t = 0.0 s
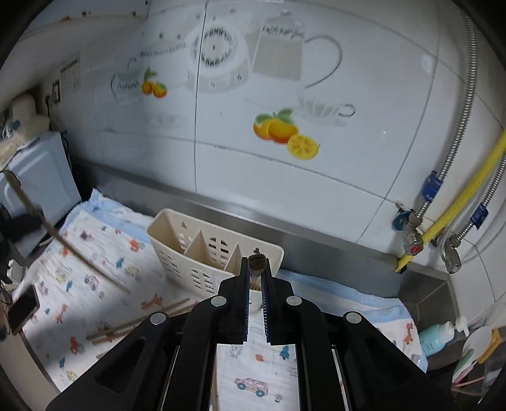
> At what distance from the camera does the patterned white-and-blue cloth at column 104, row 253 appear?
0.354 meters.
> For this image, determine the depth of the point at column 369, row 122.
0.205 meters.
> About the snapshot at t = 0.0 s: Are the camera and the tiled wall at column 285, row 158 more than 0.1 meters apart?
Yes.
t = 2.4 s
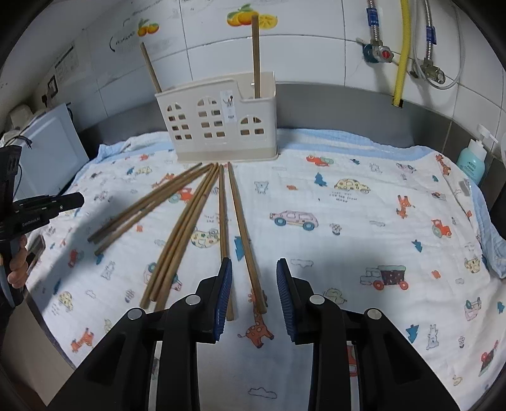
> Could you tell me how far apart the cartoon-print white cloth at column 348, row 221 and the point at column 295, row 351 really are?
0.154 meters.
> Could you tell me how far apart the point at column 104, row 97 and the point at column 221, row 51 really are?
0.395 meters.
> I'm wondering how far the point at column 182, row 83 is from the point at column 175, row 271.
0.414 meters.
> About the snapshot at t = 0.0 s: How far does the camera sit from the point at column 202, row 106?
0.263 meters.
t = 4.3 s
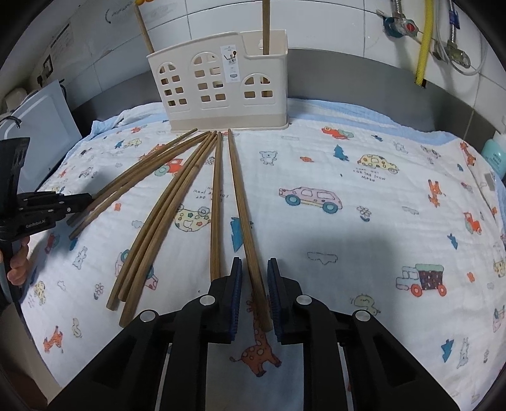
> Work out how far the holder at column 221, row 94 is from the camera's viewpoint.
0.219 meters.
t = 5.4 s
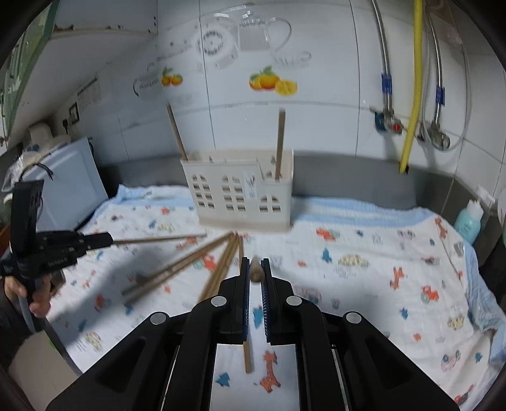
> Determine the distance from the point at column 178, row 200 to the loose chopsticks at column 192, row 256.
0.212 meters.
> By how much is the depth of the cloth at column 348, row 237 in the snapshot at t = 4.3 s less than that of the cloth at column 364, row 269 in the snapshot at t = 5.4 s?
0.131 meters.
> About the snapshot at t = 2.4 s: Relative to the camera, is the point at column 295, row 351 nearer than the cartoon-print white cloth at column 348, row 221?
Yes.
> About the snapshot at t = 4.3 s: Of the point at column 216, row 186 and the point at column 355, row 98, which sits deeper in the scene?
The point at column 355, row 98.
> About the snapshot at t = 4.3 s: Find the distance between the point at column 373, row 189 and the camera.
0.164 meters.
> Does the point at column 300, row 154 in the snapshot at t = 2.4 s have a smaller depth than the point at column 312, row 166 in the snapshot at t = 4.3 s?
No.
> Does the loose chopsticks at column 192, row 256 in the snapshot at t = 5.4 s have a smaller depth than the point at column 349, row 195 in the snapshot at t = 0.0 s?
No.
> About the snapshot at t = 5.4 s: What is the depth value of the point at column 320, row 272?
0.279 meters.
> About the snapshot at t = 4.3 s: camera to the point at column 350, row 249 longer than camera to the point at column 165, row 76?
No.
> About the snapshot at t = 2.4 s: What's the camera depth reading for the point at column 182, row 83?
0.358 meters.
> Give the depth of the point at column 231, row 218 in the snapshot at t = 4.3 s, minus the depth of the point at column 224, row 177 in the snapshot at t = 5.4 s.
-0.156 meters.
